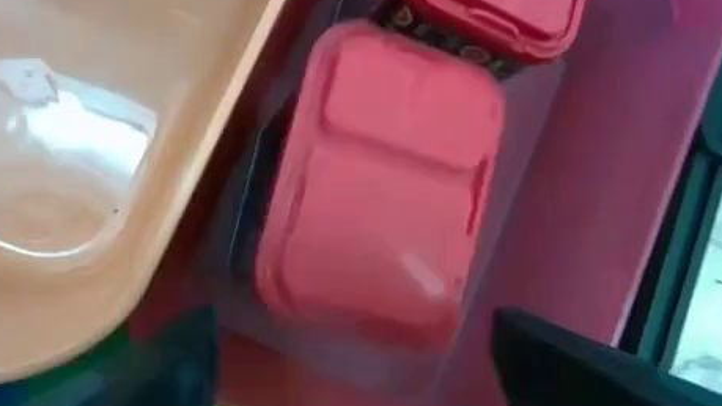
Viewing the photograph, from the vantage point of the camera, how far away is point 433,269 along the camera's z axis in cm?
11.3

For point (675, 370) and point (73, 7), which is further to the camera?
point (675, 370)

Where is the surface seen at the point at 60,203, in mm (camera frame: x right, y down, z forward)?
(-100, 0, 161)

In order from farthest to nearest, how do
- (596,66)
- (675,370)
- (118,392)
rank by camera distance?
(675,370) > (596,66) > (118,392)

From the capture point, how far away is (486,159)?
0.12m

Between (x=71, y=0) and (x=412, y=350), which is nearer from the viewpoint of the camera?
(x=412, y=350)

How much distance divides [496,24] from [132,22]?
0.412 feet

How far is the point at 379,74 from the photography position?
0.371 feet

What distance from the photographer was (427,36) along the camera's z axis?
132mm

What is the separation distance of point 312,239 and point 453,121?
0.04 m

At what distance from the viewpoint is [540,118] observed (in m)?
0.23

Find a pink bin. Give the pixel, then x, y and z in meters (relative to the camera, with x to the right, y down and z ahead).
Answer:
(659, 139), at (0.095, -0.020, 0.176)

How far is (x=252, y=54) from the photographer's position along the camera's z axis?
10.8 cm

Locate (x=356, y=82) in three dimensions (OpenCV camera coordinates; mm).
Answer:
(-1, -25, 111)

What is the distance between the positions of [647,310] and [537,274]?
7.0cm

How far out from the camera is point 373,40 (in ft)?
0.37

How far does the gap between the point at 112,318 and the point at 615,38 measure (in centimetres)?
20.4

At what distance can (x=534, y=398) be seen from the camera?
0.09 m
